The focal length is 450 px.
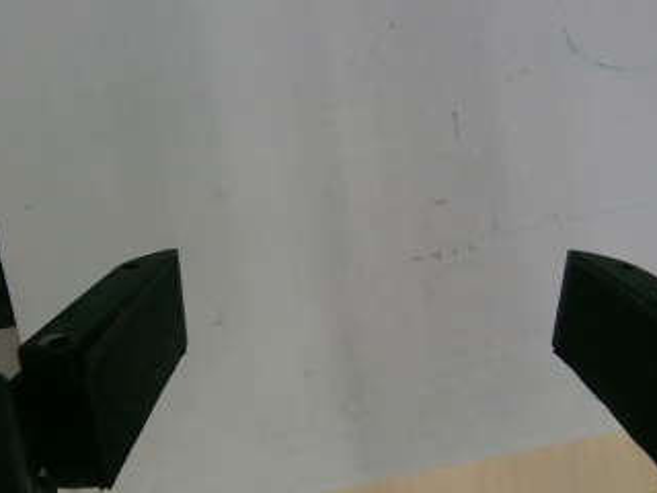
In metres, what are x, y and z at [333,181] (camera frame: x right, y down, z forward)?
(0.003, -0.033, 0.226)

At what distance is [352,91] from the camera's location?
0.22m

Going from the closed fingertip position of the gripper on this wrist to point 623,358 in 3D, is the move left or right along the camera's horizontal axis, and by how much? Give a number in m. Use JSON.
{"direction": "right", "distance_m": 0.044}

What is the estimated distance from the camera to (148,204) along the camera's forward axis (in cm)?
22.1

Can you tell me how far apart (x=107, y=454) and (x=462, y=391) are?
0.20 m

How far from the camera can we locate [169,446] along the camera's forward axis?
9.09 inches

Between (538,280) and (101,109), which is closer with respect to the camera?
(101,109)

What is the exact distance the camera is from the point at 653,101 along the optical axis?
9.18 inches

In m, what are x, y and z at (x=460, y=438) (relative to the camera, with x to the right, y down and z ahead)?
(0.072, 0.104, 0.240)

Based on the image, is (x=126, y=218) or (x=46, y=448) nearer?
(x=46, y=448)

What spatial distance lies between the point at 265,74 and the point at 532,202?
0.498ft

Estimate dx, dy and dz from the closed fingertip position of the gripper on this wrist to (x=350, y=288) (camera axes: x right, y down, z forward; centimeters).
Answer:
(0.2, 1.5, 11.8)

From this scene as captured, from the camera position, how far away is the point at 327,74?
0.22 metres

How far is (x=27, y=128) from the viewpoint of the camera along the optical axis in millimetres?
215

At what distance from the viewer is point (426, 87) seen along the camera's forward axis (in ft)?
0.74

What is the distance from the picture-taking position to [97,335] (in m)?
0.07

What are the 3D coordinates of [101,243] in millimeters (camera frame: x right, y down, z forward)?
(-113, -2, 221)

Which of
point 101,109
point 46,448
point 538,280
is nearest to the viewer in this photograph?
point 46,448

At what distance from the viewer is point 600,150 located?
0.23m

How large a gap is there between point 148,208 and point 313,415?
13.6 centimetres

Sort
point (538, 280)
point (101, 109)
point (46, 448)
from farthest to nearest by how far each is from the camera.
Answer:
point (538, 280)
point (101, 109)
point (46, 448)

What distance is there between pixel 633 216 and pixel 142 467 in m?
0.29

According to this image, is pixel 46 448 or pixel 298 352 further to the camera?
pixel 298 352

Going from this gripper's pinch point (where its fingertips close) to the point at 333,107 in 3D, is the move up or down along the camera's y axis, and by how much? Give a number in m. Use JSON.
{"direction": "up", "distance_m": 0.076}

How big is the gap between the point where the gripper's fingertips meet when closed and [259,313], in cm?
12.7

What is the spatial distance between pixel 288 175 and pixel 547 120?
0.450 ft

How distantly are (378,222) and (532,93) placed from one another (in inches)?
4.09
